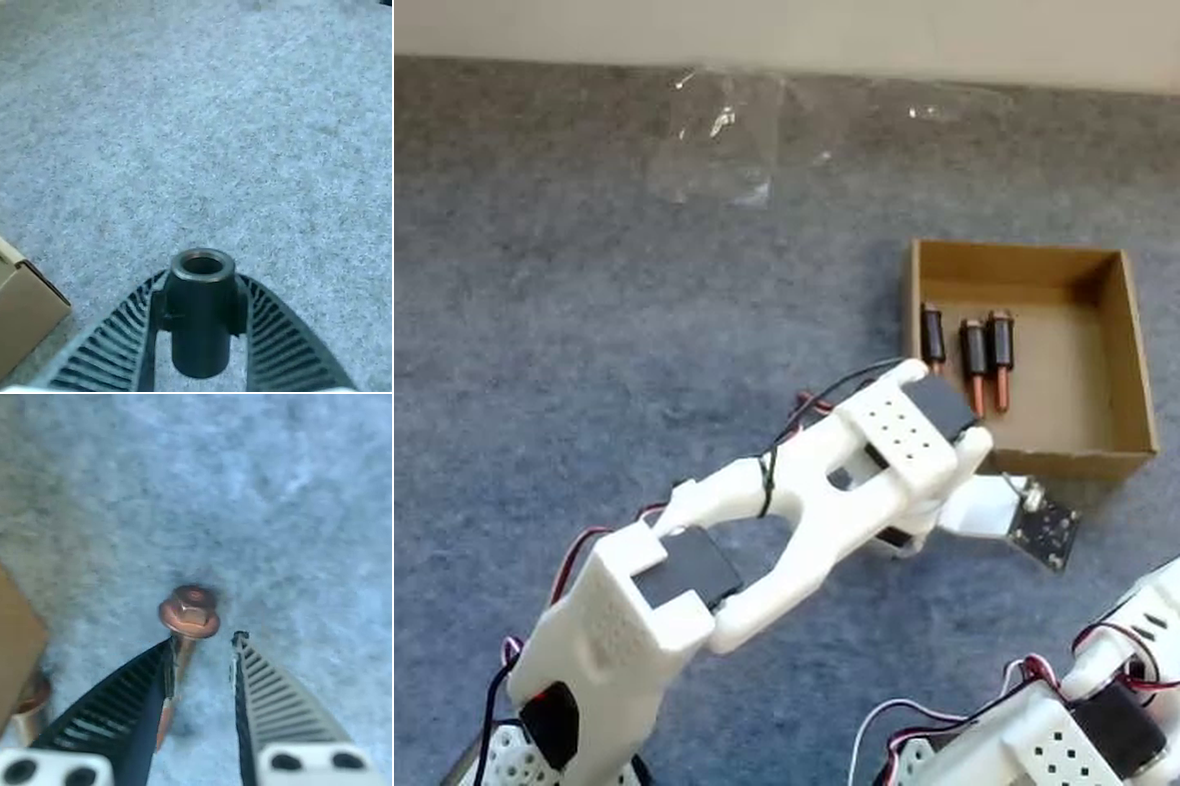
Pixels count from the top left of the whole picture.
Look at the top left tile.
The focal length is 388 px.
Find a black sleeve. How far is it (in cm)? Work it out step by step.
Location: (199, 320)
Edges: (204, 248), (204, 378)
Size in the image = 378 - 248 = 130 px
Real size ~ 4.1 cm
Distance from the camera = focal length * real size / size in the image = 388 * 4.1 / 130 = 12.2 cm
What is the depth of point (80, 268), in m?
0.21
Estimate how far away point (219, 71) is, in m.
0.31
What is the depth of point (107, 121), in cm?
28.5
